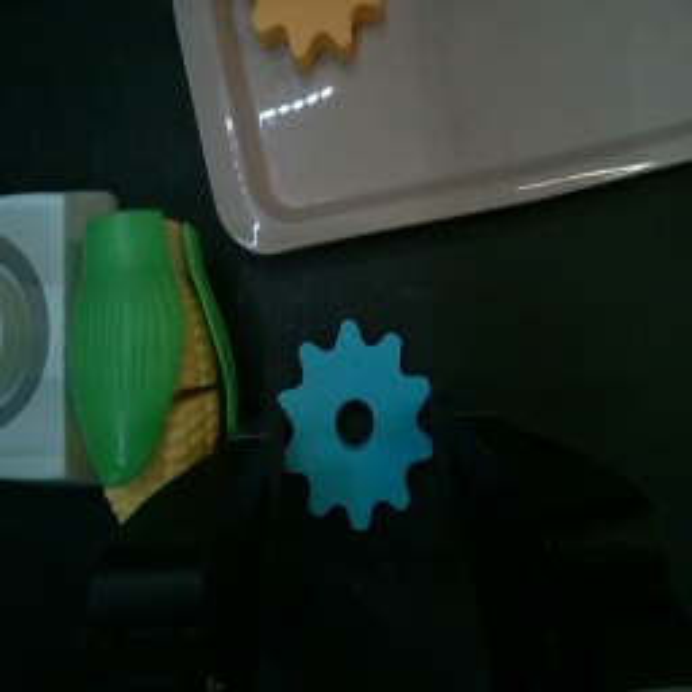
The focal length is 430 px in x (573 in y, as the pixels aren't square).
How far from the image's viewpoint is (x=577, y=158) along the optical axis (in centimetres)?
14.5

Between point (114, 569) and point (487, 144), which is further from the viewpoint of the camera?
point (487, 144)

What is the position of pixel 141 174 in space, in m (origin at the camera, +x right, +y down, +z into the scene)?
(-0.071, -0.045, 0.146)

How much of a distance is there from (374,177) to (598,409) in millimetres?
99

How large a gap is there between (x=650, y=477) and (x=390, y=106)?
13.3 cm

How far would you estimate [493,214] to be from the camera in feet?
0.482

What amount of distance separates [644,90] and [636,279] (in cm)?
4.9

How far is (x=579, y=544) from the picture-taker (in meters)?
0.071

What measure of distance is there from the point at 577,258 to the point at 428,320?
0.055 m

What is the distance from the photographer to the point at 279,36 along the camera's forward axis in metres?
0.141

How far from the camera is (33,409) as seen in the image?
0.117 meters

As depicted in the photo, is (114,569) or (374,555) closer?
(114,569)

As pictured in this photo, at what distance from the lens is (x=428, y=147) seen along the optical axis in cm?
14.5

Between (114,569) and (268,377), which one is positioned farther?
(268,377)

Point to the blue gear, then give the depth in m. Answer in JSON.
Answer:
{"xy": [360, 423], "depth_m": 0.144}

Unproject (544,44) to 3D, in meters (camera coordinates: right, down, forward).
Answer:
(0.068, -0.079, 0.145)

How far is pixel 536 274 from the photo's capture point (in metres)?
0.147

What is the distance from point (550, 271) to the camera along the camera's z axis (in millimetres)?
147
